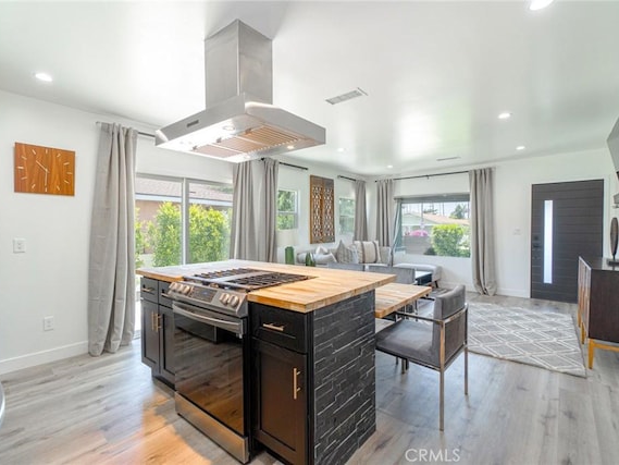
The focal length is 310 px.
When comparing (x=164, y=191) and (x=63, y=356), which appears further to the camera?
(x=164, y=191)

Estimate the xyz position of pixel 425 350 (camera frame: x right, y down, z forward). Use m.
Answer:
(0.77, 0.78, 2.03)

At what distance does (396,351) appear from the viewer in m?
2.15

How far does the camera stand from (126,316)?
337cm

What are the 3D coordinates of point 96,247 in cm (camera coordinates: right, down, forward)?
(-222, 16, 326)

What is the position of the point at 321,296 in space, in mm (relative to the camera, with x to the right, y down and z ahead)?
(62, 326, 1568)

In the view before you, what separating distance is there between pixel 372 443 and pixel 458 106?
3.06 meters

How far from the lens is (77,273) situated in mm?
3216

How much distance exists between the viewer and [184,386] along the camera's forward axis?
2094 millimetres

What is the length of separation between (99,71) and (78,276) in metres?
2.02

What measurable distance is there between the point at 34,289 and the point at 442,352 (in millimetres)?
3604

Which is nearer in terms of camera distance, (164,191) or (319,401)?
(319,401)

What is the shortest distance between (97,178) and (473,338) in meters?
4.50

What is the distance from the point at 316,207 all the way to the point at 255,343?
14.9 feet

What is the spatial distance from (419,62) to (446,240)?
4904 mm

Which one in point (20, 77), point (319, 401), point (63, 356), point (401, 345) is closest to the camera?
point (319, 401)

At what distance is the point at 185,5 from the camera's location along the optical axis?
171cm

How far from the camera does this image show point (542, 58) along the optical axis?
2212 millimetres

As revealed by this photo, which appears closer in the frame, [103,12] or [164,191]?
[103,12]

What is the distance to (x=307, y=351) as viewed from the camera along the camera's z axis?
1.48 m

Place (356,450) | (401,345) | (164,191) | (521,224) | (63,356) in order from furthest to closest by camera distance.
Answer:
(521,224)
(164,191)
(63,356)
(401,345)
(356,450)

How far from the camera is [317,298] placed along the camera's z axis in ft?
5.00

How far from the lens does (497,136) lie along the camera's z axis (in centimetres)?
412
